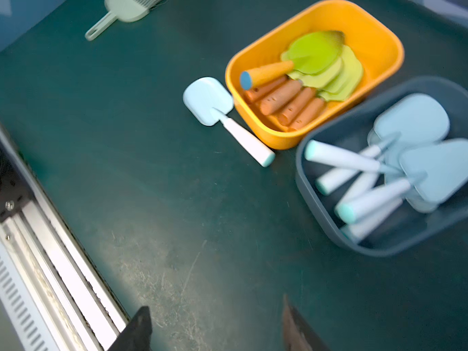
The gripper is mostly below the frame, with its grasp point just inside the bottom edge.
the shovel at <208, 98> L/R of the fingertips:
Left.
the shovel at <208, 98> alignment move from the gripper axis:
Left by 14 millimeters and up by 45 millimeters.
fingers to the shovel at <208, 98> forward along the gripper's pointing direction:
382 millimeters.
